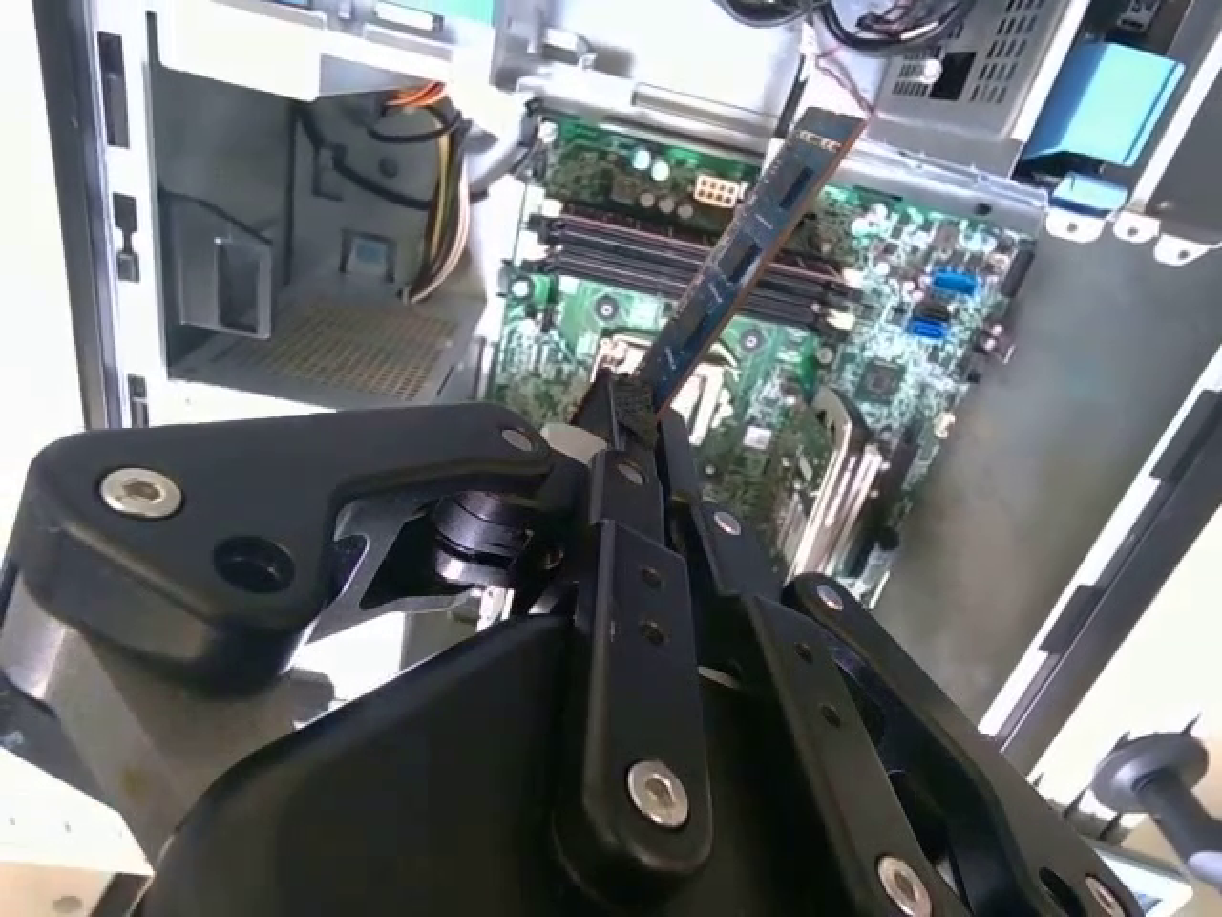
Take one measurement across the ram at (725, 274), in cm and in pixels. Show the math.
Real size ≈ 6.3 cm
Opposite edges: (649, 384), (839, 113)
Size in the image = √((839 - 649)² + (384 - 113)²) = 331 px
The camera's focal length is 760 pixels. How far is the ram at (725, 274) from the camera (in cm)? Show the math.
Depth = focal length · real size / size in the image = 760 · 6.3 / 331 = 14.5 cm
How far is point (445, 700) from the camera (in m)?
0.071
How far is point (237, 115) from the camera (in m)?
0.270
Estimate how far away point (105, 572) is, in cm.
6.2
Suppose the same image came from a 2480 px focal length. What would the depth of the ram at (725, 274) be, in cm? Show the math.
Depth = focal length · real size / size in the image = 2480 · 6.3 / 331 = 47.2 cm
